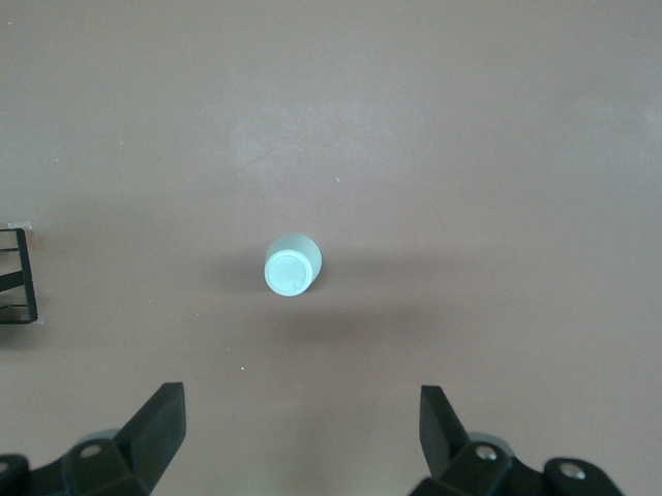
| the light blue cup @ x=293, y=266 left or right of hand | left |
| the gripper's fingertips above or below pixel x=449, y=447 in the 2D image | above |
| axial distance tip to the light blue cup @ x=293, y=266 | 30 cm |
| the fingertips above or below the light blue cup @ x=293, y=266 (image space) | below |
